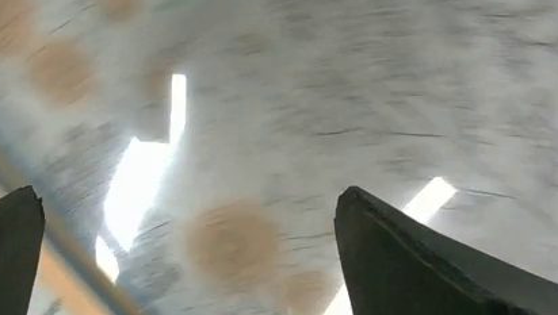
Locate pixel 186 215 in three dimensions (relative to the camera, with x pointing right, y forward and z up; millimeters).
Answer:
(-41, 254, -25)

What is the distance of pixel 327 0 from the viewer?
0.769 feet

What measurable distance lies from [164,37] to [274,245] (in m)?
0.100

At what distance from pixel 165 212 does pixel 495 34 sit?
0.151 meters

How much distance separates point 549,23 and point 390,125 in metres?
0.070

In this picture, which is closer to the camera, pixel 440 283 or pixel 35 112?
pixel 440 283

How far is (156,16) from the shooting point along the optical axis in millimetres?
234

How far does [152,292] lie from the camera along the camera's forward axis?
0.859ft

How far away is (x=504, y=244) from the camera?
0.258 meters

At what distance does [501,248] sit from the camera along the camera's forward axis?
25.9 cm

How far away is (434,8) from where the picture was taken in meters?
0.236

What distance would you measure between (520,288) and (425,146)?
0.164m

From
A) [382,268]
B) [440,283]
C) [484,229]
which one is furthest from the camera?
[484,229]

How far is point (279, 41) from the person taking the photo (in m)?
0.238

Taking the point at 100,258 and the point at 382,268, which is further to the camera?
the point at 100,258

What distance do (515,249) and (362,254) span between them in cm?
15.1

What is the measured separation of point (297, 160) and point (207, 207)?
0.143 ft

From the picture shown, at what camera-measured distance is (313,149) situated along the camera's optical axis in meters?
0.248

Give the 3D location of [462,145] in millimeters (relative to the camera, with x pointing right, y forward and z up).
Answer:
(72, 249, 5)

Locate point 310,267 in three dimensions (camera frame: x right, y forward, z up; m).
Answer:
(0.013, 0.260, -0.047)

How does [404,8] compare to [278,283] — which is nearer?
[404,8]

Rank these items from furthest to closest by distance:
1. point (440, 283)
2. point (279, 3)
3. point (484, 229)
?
1. point (484, 229)
2. point (279, 3)
3. point (440, 283)

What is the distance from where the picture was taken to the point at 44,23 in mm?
234
